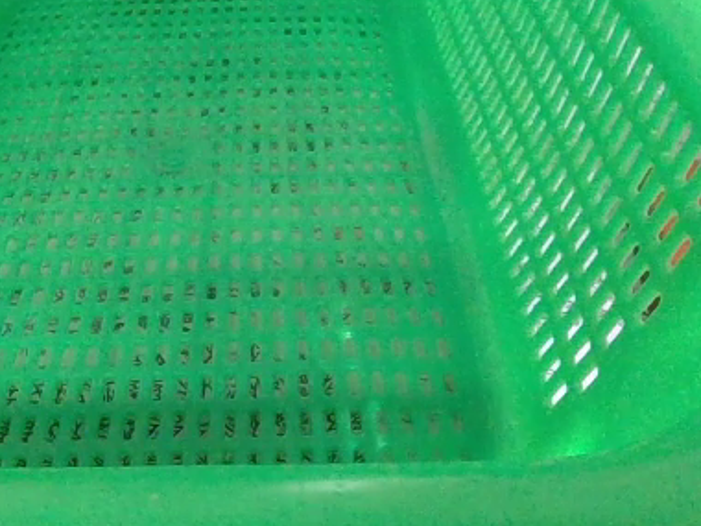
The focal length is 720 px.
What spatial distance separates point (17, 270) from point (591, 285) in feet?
0.549

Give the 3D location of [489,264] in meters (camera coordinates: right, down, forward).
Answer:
(0.041, 0.001, 0.223)

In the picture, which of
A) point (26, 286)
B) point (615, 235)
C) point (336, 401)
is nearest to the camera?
point (615, 235)

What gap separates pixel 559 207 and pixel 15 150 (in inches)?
7.56

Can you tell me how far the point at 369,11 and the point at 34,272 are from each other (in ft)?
0.650

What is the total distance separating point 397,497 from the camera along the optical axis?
7.6 centimetres

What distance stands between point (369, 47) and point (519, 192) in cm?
12.9

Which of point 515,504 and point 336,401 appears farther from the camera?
point 336,401

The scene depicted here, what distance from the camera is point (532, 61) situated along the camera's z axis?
22.6 cm

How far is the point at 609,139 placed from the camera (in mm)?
178

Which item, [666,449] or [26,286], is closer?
[666,449]

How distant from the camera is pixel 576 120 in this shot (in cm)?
19.4

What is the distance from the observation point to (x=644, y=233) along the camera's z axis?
16.0 cm

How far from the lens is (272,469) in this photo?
0.078 m

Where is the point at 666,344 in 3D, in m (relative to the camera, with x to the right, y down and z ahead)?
(0.061, 0.016, 0.145)

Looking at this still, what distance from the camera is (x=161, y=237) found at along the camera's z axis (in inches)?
9.16

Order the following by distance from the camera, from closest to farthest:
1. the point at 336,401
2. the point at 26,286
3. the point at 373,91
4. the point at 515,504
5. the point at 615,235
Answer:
the point at 515,504, the point at 615,235, the point at 336,401, the point at 26,286, the point at 373,91

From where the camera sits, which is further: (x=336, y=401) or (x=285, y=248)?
(x=285, y=248)

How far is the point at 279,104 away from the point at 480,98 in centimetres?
7.8

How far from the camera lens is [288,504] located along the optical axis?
0.074 m

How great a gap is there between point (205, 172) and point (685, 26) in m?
0.156

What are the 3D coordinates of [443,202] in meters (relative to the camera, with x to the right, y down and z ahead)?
(0.030, -0.020, 0.247)

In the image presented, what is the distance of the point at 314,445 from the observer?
0.598ft
